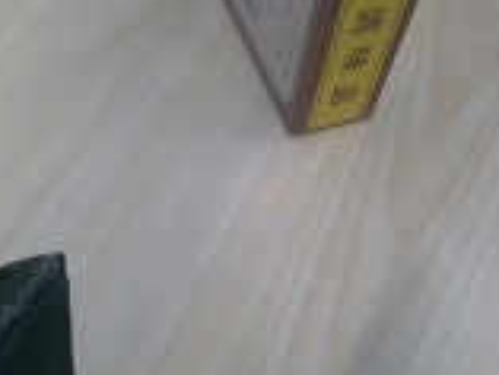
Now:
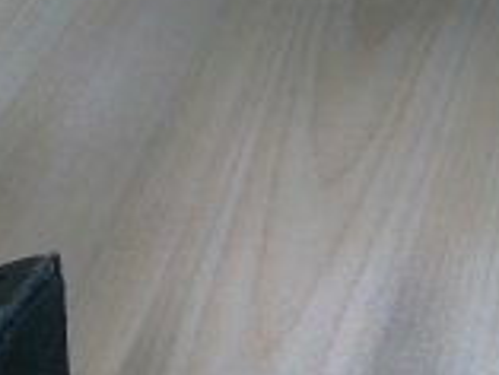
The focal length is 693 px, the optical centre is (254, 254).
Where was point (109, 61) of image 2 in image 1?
[215, 128]
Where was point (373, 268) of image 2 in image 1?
[440, 318]
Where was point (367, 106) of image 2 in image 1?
[441, 171]
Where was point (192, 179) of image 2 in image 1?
[282, 232]
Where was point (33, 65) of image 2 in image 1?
[151, 130]
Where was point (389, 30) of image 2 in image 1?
[464, 101]
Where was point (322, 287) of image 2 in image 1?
[393, 333]
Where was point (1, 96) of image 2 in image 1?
[124, 157]
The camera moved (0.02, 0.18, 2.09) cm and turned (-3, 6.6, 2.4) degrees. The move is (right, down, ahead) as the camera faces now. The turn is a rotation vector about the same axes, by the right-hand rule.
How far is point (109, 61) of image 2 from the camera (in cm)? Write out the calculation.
In image 1: (215, 128)
Lens distortion: small
Without the rotation = (215, 128) rotated by (3, -6.6, -2.4) degrees = (127, 92)
Disparity in y = 92 - 61 = 31 px
Pixels from centre = 92 - 254 = -162 px
Depth = (focal length · move down - pixels from centre · move ahead) / disparity = (693 · 0.18 - (-162) · 2.09) / 31 = (124.74 - (-338.58)) / 31 = 463.32 / 31 = 14.9 cm
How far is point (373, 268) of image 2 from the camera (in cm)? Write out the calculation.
In image 1: (440, 318)
Lens distortion: small
Without the rotation = (440, 318) rotated by (3, -6.6, -2.4) degrees = (358, 274)
Disparity in x = 358 - 373 = -15 px
Pixels from centre = 358 - 254 = 104 px
Depth = (focal length · move right - pixels from centre · move ahead) / disparity = (693 · 0.02 - 104 · 2.09) / (-15) = (13.86 - 217.36) / (-15) = -203.5 / (-15) = 13.6 cm
